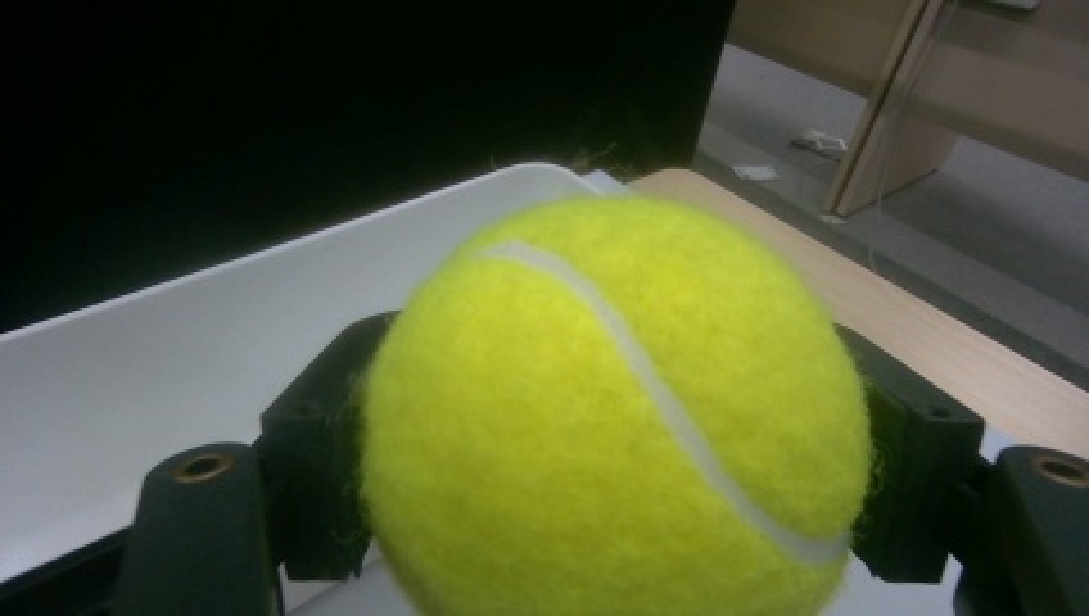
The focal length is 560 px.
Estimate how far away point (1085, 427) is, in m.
0.31
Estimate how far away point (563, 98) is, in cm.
140.5
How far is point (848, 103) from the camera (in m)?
2.17
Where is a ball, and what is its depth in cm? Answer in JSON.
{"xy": [604, 411], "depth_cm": 5.4}
